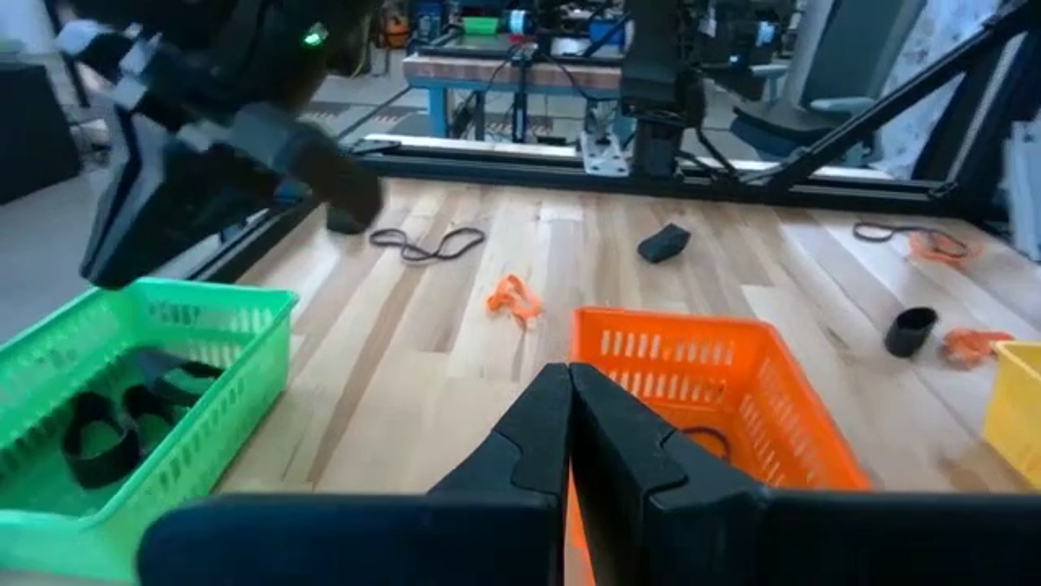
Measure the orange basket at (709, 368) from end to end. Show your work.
Physical span: about 13.0 cm
Opposite edges: (620, 309), (855, 463)
Apparent span = sqrt((855 - 620)^2 + (463 - 309)^2) = 281 px
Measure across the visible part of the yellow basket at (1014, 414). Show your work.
Physical span: about 6.5 cm
Opposite edges: (1012, 342), (1012, 464)
Apparent span = 464 - 342 = 122 px
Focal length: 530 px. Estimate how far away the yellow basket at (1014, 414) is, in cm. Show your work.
Distance = focal length * physical span / apparent span = 530 * 6.5 / 122 = 28.2 cm
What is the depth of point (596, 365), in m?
0.305
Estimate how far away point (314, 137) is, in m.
0.176
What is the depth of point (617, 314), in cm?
29.3
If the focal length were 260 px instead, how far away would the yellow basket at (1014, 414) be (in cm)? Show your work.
Distance = focal length * physical span / apparent span = 260 * 6.5 / 122 = 13.9 cm
